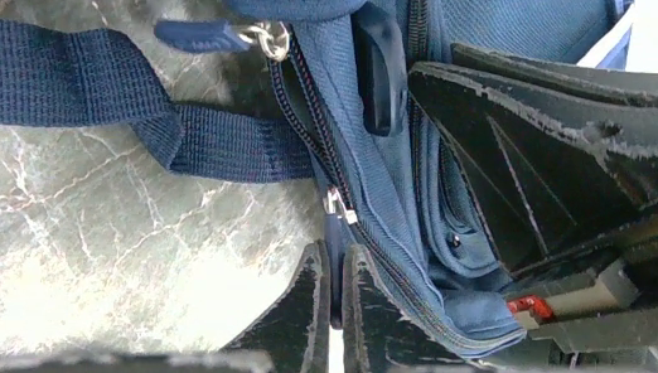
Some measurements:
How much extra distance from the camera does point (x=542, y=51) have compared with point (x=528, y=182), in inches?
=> 5
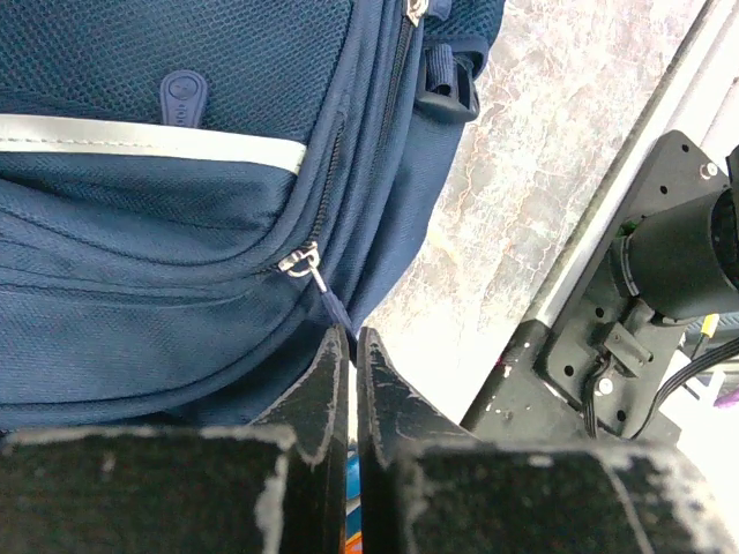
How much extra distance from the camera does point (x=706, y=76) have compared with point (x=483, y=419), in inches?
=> 5
